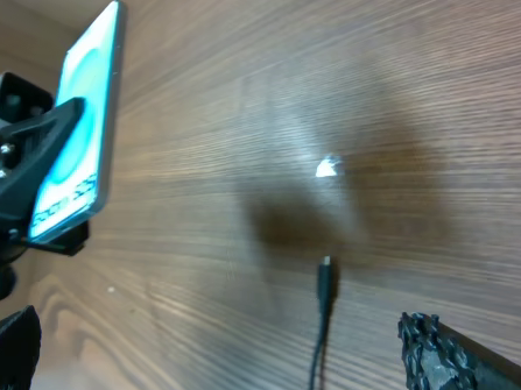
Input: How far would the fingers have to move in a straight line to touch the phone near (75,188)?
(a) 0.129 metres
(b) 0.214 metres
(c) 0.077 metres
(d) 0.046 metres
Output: (a)
